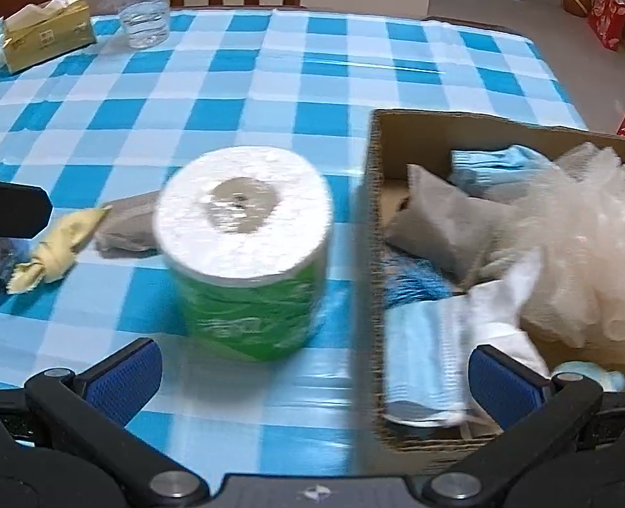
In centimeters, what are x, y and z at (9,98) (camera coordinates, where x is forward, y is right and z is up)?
(49.3, -38.6, 19.3)

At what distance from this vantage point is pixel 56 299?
32.4cm

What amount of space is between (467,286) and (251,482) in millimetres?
283

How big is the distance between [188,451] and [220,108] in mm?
341

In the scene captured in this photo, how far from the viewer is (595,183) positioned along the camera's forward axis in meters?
0.242

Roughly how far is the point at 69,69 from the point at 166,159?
0.847 ft

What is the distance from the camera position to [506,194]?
308 mm

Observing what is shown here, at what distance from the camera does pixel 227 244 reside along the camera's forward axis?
0.239 meters

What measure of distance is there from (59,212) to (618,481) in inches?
16.80

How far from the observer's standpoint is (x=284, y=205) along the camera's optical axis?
0.256 m

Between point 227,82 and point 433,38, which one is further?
point 433,38

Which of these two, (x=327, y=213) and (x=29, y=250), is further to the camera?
(x=29, y=250)

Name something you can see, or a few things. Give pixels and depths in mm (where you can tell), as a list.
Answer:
- grey cloth [128,226]: 350 mm
- toilet roll [247,245]: 239 mm
- small blue toy [609,380]
- cardboard box [378,283]: 257 mm
- cream mesh puff [609,245]
- yellow cloth [58,248]: 329 mm

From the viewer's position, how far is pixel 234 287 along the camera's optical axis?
0.233m

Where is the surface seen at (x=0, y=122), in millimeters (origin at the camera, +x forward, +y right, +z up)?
(461, -369, 151)

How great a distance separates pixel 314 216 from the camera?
0.252 m

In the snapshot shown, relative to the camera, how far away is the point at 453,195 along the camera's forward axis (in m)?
0.328

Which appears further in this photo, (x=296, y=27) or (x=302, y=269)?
(x=296, y=27)
